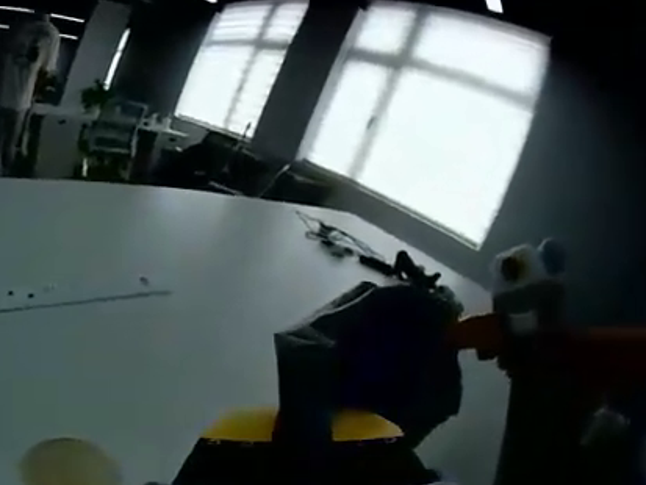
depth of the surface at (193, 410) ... 30 cm.
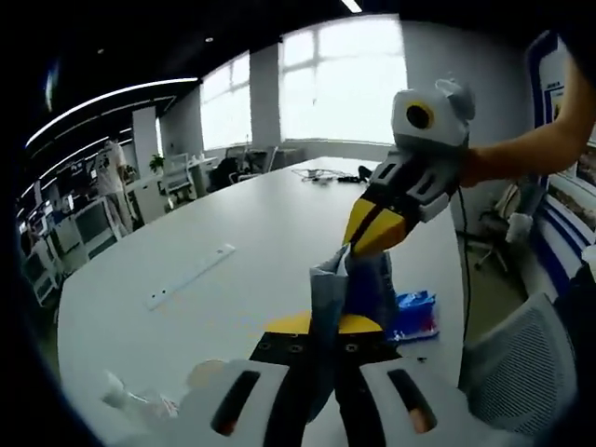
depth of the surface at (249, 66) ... 220 cm.
